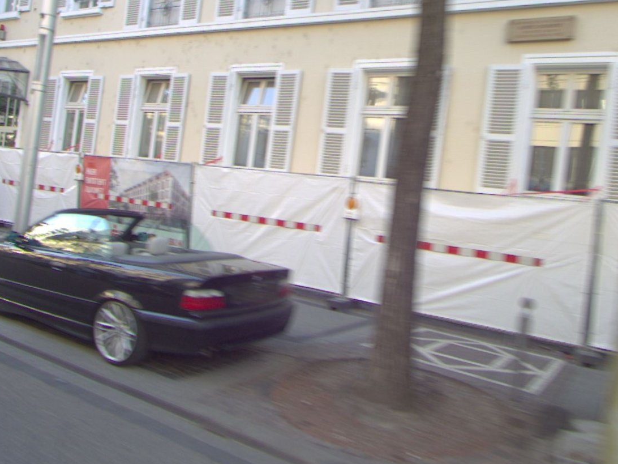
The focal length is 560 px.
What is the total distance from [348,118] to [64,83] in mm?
8693

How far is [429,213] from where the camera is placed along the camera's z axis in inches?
176

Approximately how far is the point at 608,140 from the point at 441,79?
4491 mm

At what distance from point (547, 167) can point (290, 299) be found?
469cm

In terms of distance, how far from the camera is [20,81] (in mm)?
15568

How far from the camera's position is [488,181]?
840cm

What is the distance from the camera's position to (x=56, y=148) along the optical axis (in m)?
14.7

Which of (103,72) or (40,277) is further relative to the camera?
(103,72)

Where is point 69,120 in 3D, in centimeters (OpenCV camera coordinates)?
(-627, -280, 1484)

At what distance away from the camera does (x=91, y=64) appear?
1395 cm

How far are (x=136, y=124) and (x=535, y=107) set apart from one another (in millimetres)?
8891

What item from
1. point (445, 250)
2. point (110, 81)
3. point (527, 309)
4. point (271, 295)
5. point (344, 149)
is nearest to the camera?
point (527, 309)

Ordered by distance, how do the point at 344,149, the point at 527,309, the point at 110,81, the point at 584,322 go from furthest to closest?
1. the point at 110,81
2. the point at 344,149
3. the point at 584,322
4. the point at 527,309

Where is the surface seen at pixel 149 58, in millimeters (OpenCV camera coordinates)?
(-3663, -3842, 12869)

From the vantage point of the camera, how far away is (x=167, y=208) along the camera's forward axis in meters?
11.1

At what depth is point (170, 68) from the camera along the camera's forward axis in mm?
12475

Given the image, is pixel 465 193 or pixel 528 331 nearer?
pixel 528 331

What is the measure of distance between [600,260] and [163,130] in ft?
31.2

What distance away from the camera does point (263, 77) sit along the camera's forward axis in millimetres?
11196

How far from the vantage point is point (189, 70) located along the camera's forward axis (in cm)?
1211

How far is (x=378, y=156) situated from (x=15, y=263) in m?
5.95

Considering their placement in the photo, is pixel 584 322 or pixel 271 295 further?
pixel 584 322

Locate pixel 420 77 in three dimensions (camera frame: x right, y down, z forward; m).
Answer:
(0.89, -1.19, 4.40)
